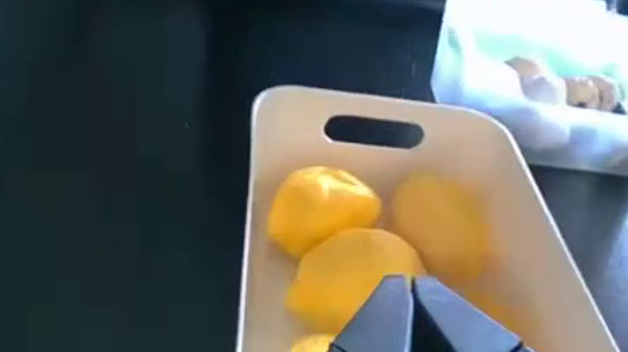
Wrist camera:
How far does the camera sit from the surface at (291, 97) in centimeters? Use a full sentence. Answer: In camera coordinates, the surface at (291, 97) has a depth of 30.5 centimetres.
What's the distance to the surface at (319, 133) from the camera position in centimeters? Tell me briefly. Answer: The scene depth at the surface at (319, 133) is 31.8 centimetres.
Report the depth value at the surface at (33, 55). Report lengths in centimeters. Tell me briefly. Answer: The surface at (33, 55) sits 43.1 centimetres from the camera.
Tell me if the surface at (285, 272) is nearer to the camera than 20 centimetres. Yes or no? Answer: No.
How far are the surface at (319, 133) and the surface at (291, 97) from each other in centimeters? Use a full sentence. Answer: Between the surface at (319, 133) and the surface at (291, 97), the distance is 2.7 centimetres.
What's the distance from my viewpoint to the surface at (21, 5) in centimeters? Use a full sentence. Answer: The distance from the camera to the surface at (21, 5) is 48.6 centimetres.
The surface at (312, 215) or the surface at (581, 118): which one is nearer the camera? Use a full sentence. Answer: The surface at (312, 215) and the surface at (581, 118) differ in depth, and the closer of them is the surface at (312, 215).
